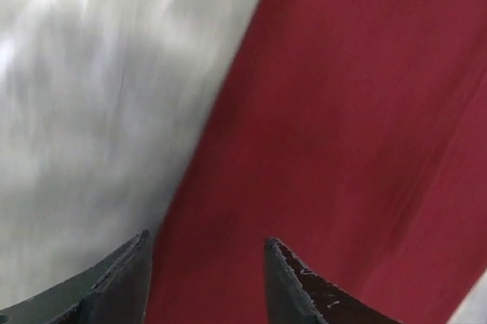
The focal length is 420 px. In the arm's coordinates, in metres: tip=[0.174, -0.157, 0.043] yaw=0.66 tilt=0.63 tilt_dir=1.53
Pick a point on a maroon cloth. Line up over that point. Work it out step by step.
Maroon cloth: at (387, 133)
Spot straight below the gripper: (174, 206)
Offset right in the picture ≈ 0.108 m
Offset up in the picture ≈ 0.021 m
Picture right, in the arm's axes = (cos(yaw), sin(yaw)) = (cos(0.66), sin(0.66)) = (0.790, 0.613)
Picture up, in the arm's axes = (-sin(yaw), cos(yaw)) = (-0.613, 0.790)
Move = offset right × picture right + offset up × picture up = 0.108 × (0.790, 0.613) + 0.021 × (-0.613, 0.790) = (0.072, 0.083) m
Target = tip + move = (0.174, -0.157) + (0.072, 0.083) = (0.246, -0.074) m
Distance to move = √(0.072² + 0.083²) = 0.110 m
Lined up to begin with (within 0.02 m)? 0.110 ≥ 0.02, so no
